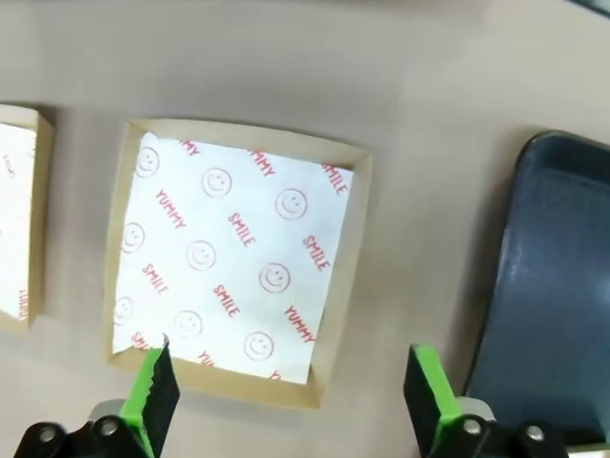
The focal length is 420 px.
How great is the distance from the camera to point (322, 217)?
0.24 m

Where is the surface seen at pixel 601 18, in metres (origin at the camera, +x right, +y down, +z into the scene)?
(0.208, -0.147, 0.218)

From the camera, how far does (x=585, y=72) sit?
22.4cm

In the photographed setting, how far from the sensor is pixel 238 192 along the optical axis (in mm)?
237

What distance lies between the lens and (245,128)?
210 millimetres

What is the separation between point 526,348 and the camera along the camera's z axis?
240 millimetres

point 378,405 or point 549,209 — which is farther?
point 378,405

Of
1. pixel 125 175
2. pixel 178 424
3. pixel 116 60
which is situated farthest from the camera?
pixel 178 424

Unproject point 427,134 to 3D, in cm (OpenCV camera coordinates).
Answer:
(7.1, -5.4, 23.3)

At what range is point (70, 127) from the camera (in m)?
0.24

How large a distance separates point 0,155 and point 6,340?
14.0 centimetres

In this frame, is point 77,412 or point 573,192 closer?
point 573,192

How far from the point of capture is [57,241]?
9.78 inches

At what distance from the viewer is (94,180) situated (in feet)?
0.80

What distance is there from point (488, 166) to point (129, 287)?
224 mm

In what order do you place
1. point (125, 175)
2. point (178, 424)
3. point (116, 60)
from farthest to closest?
point (178, 424), point (116, 60), point (125, 175)

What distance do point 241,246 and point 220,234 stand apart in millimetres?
14

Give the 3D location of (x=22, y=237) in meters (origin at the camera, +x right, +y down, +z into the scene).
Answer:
(-0.193, 0.005, 0.247)

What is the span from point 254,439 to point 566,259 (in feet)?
0.77

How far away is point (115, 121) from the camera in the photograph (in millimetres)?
238

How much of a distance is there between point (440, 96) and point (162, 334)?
21.9 cm

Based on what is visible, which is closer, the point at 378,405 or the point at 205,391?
the point at 205,391

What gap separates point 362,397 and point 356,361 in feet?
0.09
